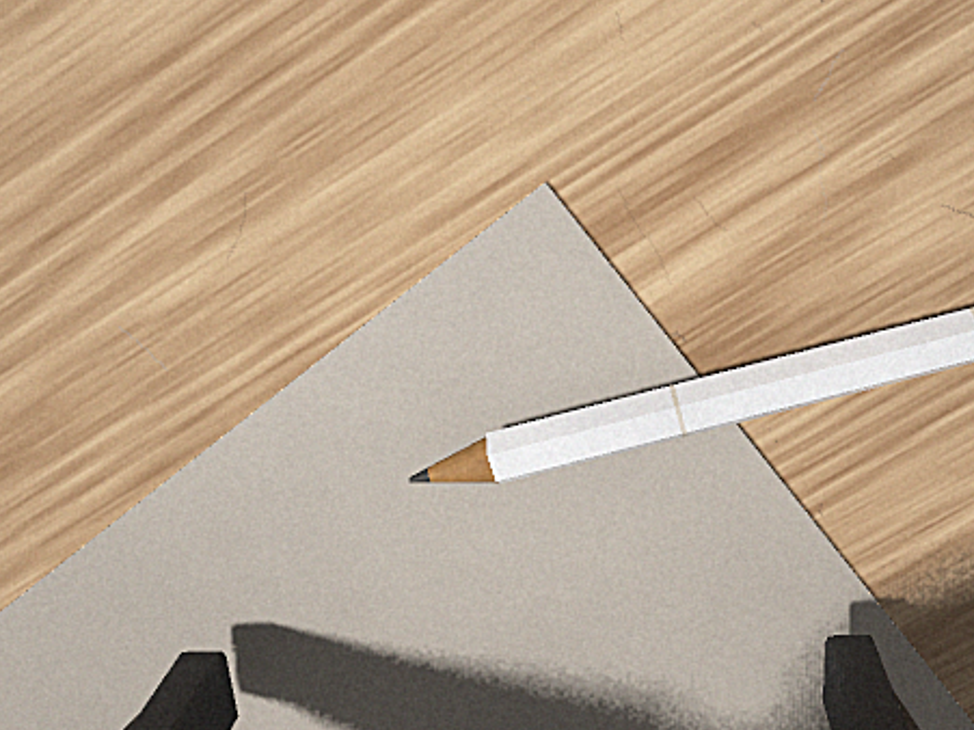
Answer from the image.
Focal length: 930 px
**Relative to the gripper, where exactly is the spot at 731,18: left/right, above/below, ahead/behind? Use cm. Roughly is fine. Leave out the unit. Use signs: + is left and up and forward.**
(-3, 10, 2)

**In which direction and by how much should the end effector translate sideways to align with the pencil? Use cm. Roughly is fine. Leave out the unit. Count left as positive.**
-5

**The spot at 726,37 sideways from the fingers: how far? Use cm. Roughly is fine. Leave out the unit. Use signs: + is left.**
-3

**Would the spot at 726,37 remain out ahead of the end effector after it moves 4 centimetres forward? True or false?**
False

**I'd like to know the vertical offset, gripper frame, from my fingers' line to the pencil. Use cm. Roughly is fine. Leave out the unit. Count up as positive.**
5

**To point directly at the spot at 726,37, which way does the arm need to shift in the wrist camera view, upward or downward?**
up

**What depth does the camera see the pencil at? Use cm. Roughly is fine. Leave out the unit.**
13

